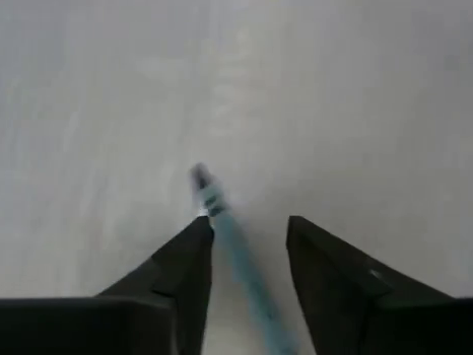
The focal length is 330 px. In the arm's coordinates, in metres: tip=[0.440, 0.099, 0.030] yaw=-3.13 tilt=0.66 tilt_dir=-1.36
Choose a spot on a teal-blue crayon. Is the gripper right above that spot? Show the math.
Teal-blue crayon: pixel (229, 246)
Spot straight below the gripper: (251, 235)
Offset right in the picture: about -0.008 m
Offset up in the picture: about -0.003 m
Picture right, in the arm's axes = (cos(yaw), sin(yaw)) = (cos(-3.13), sin(-3.13)) = (-1.000, -0.012)
Picture up, in the arm's axes = (-sin(yaw), cos(yaw)) = (0.012, -1.000)
Move = offset right * picture right + offset up * picture up = -0.008 * (-1.000, -0.012) + (-0.003) * (0.012, -1.000) = (0.008, 0.003) m
Target = tip + move = (0.440, 0.099) + (0.008, 0.003) = (0.448, 0.102) m
Distance to move = sqrt(0.008^2 + 0.003^2) = 0.009 m
Lined up (within 0.02 m)? 0.009 < 0.02, so yes
